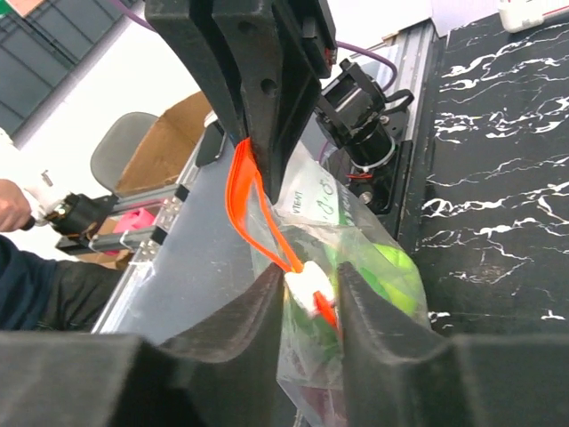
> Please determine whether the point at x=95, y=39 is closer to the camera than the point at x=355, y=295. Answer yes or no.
no
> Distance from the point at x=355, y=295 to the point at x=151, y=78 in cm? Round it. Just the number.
255
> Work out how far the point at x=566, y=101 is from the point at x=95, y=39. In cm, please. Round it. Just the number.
255
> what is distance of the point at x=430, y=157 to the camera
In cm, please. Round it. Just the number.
49
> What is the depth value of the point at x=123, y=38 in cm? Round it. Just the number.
237
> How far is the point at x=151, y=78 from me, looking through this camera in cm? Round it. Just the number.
237
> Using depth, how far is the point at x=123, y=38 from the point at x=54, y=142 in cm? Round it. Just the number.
79
